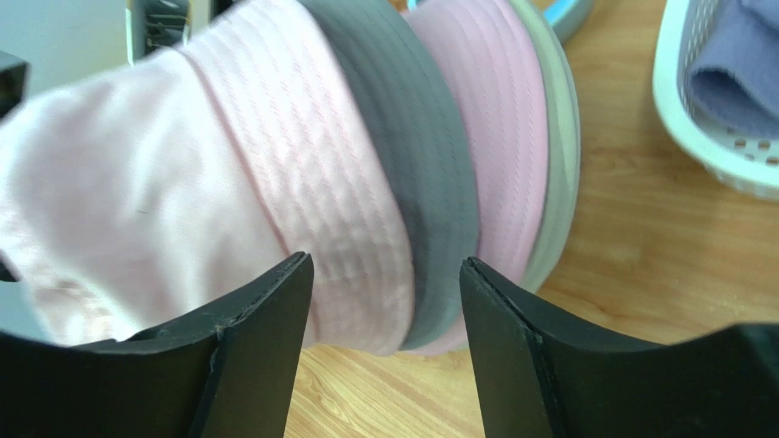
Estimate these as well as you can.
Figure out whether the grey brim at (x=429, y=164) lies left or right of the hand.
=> Right
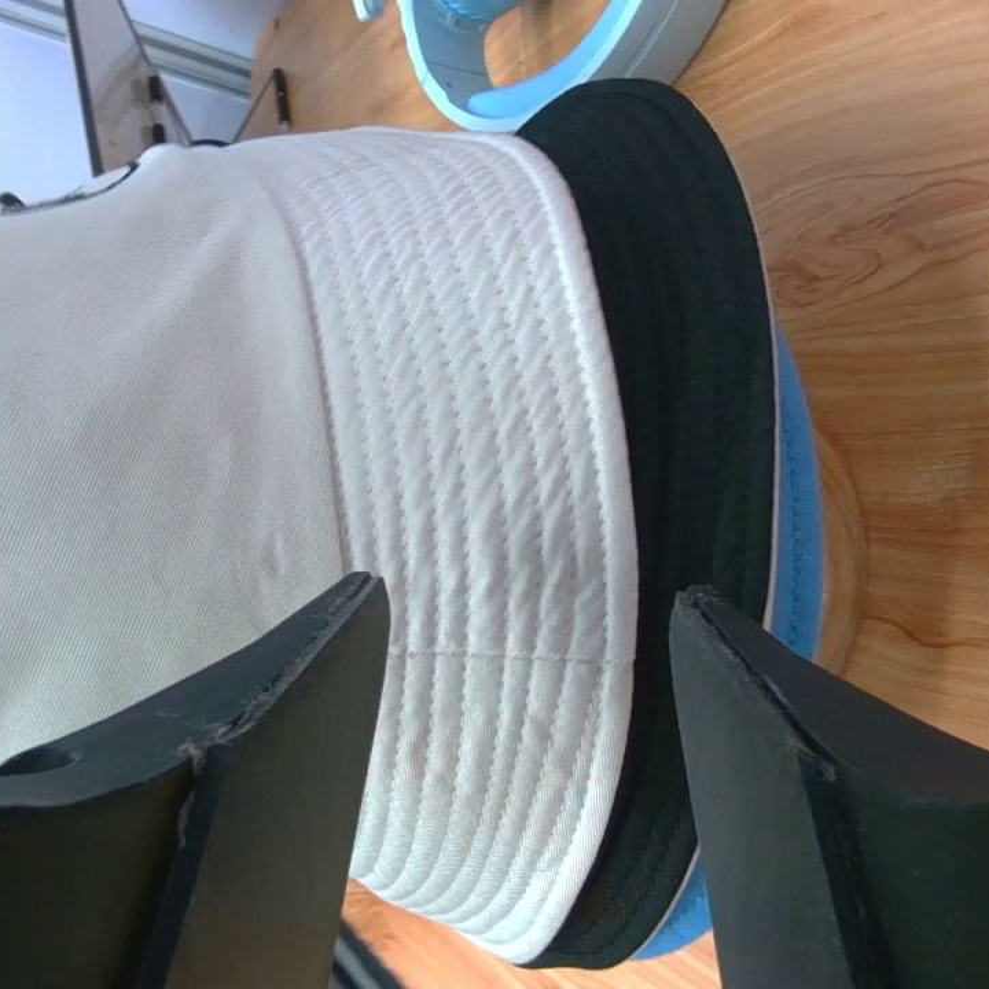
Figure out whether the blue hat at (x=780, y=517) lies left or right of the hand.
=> Right
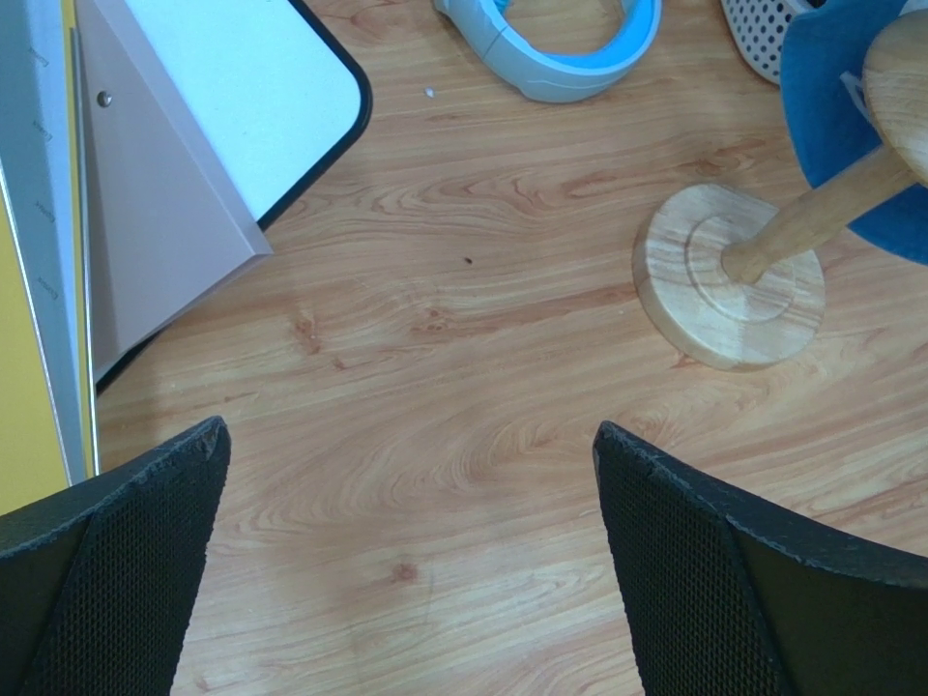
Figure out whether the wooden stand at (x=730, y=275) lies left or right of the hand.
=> Right
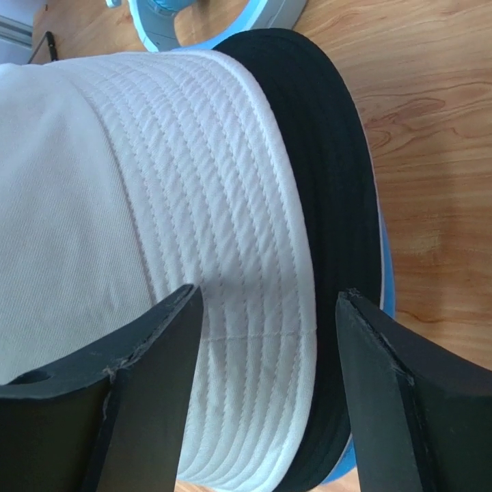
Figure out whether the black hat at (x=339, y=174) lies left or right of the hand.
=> Right
